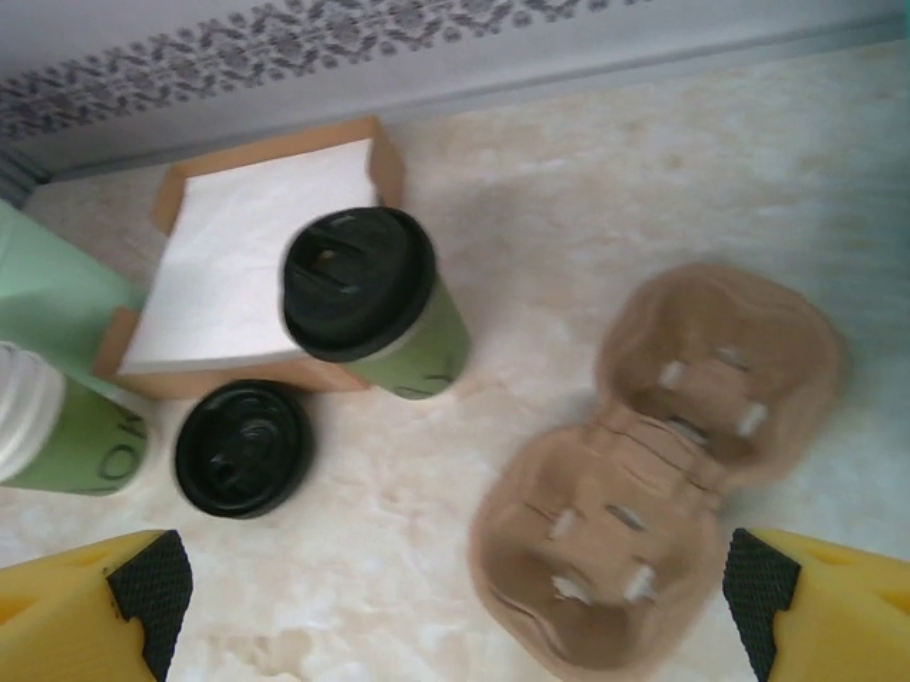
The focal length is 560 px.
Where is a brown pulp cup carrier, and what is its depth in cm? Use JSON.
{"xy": [599, 550], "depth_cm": 29.4}
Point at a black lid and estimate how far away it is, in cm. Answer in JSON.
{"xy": [245, 441], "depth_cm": 37.9}
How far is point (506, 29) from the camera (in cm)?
45.1
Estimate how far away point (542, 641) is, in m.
0.248
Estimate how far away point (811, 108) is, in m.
0.367
